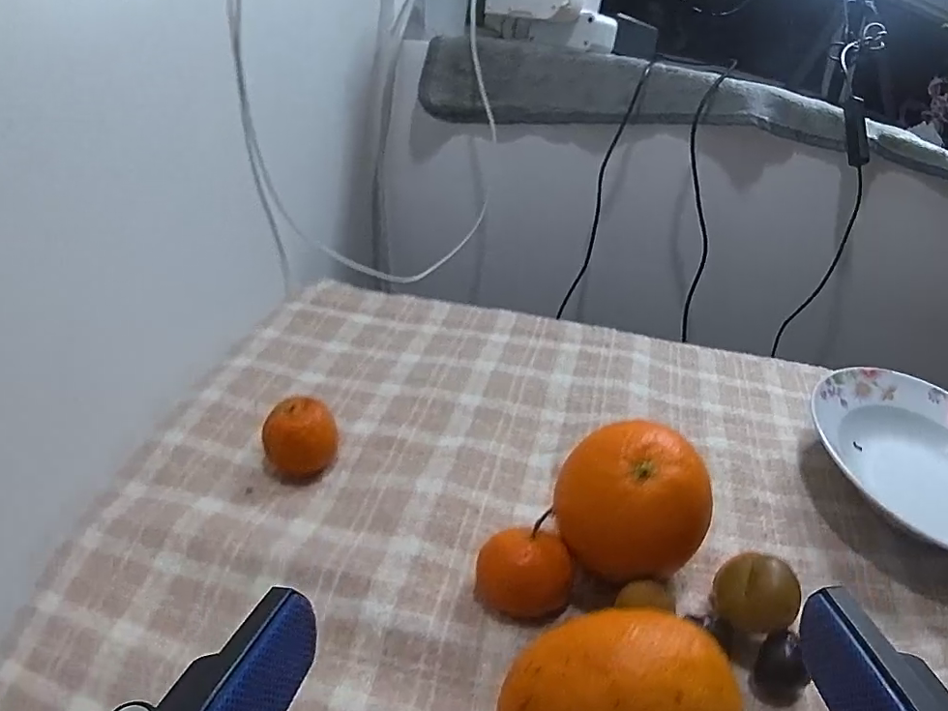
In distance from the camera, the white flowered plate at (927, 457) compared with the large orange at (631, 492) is farther.
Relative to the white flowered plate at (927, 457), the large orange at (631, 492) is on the left in the image.
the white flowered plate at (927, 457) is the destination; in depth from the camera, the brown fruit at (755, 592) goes farther
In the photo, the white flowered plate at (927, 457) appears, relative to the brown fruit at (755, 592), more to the right.
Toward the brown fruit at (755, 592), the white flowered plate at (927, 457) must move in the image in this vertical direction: down.
